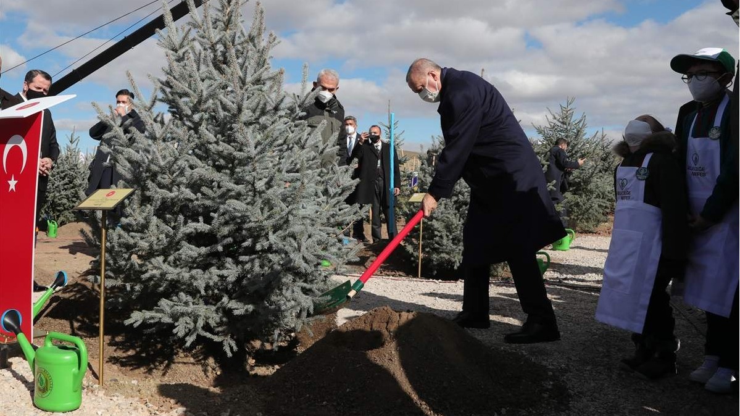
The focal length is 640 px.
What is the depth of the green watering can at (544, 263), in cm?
670.5
